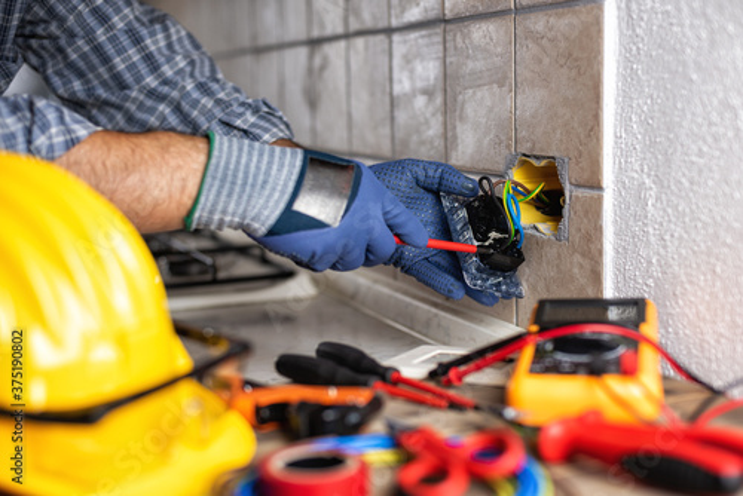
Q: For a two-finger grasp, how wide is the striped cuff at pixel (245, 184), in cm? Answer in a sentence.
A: Measured across, the striped cuff at pixel (245, 184) comes to 9.2 cm.
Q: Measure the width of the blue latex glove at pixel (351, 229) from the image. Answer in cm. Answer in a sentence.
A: From the image, the width of the blue latex glove at pixel (351, 229) is estimated at 10.0 cm.
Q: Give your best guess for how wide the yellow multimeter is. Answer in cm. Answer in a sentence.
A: To fit around the yellow multimeter, the fingers should spread 8.4 cm.
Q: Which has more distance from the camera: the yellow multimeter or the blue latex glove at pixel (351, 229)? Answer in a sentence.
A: Of the blue latex glove at pixel (351, 229) and the yellow multimeter, the one sitting further away is the blue latex glove.
